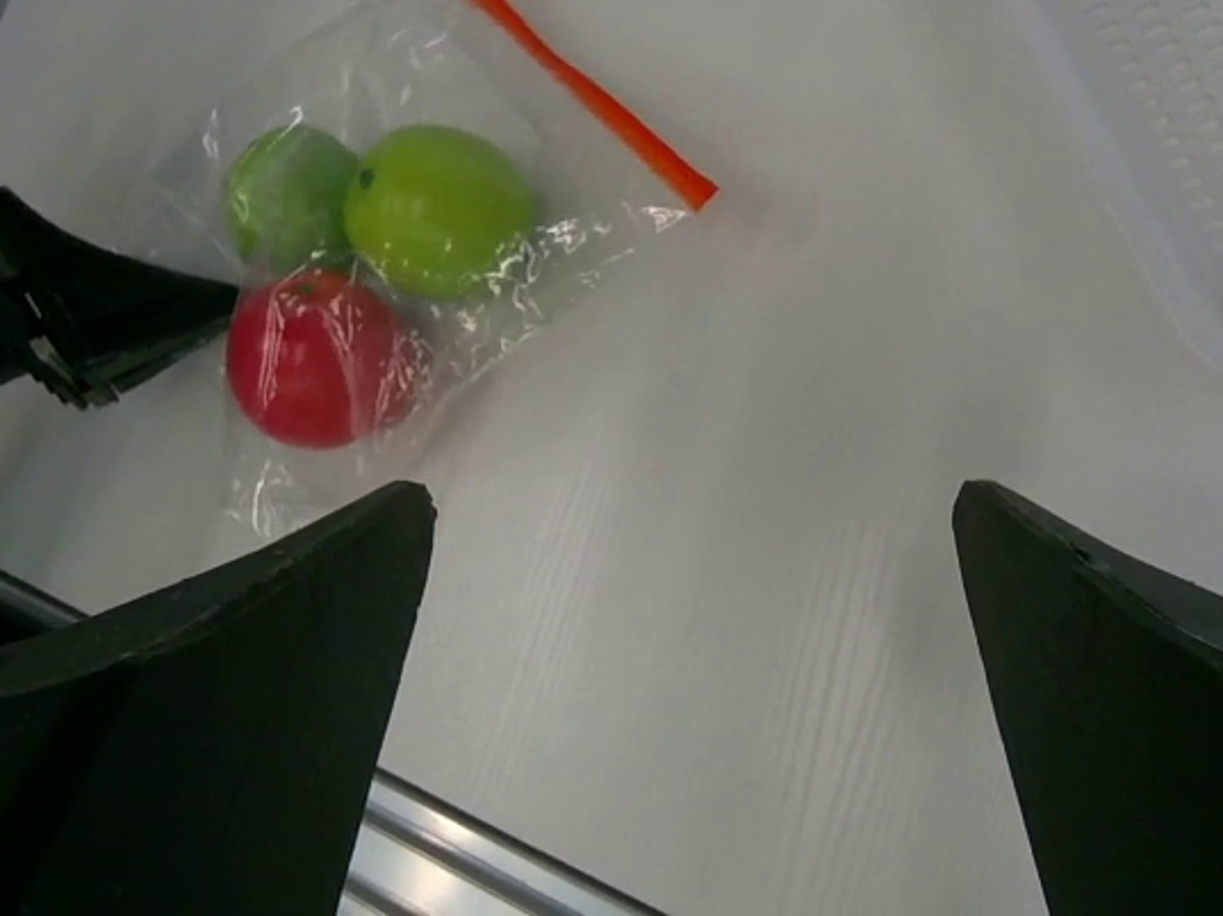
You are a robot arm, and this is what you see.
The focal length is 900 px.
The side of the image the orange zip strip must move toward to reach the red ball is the left.
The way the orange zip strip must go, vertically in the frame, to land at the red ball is down.
